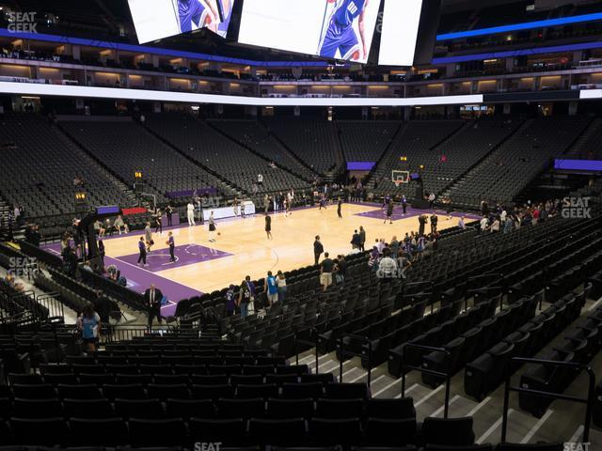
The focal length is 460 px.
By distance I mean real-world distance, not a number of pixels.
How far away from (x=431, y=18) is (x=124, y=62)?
26.6 meters

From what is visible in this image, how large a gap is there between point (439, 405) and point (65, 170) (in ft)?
99.3

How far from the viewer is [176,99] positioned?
39.9 metres

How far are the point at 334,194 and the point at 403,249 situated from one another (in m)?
21.3

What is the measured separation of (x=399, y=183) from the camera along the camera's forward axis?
133ft

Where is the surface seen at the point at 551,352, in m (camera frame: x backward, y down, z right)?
(-6.33, 1.76, 3.46)

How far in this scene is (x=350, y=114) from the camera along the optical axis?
53594 millimetres

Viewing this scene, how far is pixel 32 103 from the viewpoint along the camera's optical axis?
121ft

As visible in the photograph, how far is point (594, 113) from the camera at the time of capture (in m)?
40.2

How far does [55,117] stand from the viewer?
35.8 metres

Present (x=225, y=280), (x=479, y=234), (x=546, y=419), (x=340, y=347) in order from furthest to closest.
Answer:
(x=479, y=234)
(x=225, y=280)
(x=340, y=347)
(x=546, y=419)

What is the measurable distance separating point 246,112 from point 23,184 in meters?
27.4

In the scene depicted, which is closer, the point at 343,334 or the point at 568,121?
the point at 343,334

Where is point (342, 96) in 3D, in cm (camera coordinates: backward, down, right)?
(-4838, -1364, 442)

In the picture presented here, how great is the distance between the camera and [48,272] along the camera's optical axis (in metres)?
17.5

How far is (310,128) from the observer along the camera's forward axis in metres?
50.0

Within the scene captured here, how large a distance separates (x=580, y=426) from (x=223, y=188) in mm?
32594

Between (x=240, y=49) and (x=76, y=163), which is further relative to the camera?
(x=240, y=49)

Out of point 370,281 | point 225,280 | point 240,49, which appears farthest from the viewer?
point 240,49

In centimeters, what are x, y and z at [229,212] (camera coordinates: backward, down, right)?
(-3234, -90, -508)

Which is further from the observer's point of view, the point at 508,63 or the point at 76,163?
the point at 508,63

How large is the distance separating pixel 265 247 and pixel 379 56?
1878 centimetres

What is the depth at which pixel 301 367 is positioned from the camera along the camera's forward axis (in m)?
6.64
